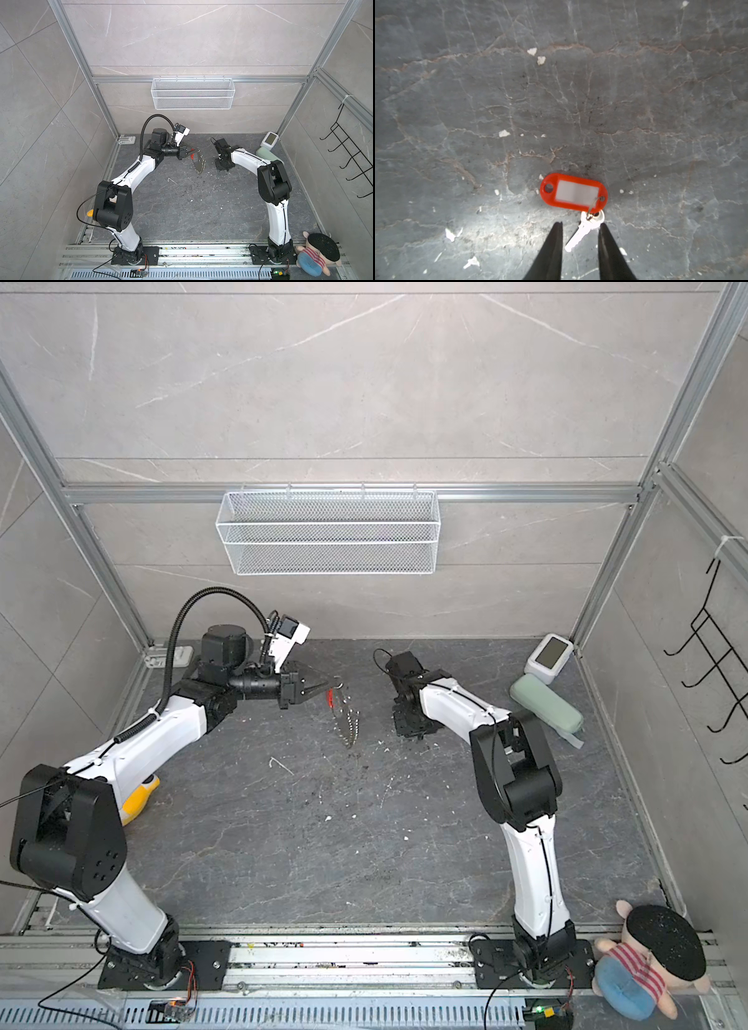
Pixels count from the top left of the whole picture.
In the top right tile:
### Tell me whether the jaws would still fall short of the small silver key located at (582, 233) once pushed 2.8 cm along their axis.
no

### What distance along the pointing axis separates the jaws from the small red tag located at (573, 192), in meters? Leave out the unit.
0.025

